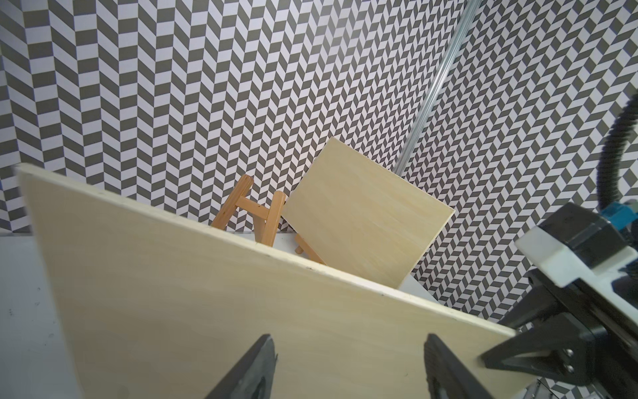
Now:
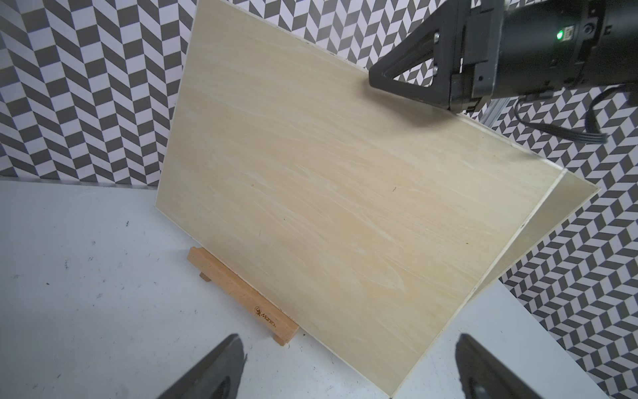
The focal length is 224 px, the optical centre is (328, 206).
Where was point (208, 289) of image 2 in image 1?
hidden
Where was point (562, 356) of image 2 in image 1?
hidden
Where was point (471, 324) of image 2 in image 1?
hidden
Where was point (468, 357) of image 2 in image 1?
on the gripper
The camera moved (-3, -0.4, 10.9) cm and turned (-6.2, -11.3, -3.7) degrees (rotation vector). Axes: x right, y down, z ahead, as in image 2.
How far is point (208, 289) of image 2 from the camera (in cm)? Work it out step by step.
In image 1: hidden, so can't triangulate
Estimated depth: about 34.9 cm
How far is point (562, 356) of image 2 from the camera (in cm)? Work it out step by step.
In image 1: hidden, so can't triangulate
Estimated depth: about 50.6 cm
